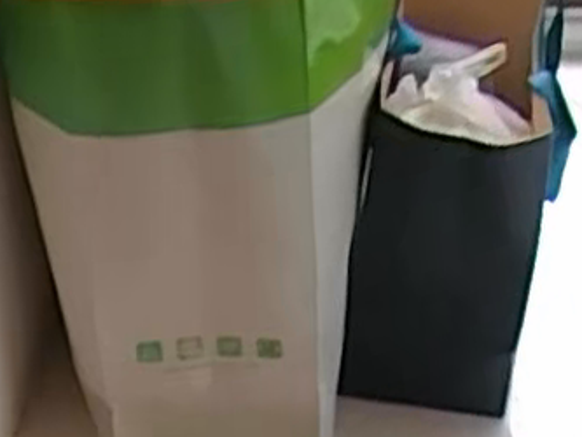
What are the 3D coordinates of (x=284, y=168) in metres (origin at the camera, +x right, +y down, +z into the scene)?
(-0.005, -0.031, 0.725)

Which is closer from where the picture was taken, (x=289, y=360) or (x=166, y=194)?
(x=166, y=194)

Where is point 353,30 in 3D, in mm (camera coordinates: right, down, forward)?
(43, -129, 806)

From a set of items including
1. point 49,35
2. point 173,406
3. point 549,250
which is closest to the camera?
point 49,35

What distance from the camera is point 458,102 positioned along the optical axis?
2.933ft

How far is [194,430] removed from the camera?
0.83 metres

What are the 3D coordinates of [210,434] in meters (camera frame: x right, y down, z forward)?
(-0.058, 0.154, 0.836)

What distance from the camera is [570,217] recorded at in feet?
4.68

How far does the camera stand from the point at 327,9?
2.547 ft

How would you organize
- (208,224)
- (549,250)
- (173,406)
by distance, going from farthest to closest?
(549,250)
(173,406)
(208,224)

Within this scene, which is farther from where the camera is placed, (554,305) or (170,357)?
(554,305)

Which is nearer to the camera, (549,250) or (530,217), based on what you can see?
(530,217)

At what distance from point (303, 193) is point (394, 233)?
8.8cm

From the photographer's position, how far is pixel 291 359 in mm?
804

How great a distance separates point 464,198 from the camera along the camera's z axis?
30.62 inches

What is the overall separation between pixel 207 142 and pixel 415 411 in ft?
1.06

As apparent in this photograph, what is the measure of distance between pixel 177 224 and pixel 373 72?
0.16 metres

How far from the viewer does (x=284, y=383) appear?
0.82 metres

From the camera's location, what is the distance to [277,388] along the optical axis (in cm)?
82.0

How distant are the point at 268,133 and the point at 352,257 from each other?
13.8cm

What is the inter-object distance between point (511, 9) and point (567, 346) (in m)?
0.53

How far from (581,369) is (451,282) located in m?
0.86

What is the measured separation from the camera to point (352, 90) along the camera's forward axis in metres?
0.73
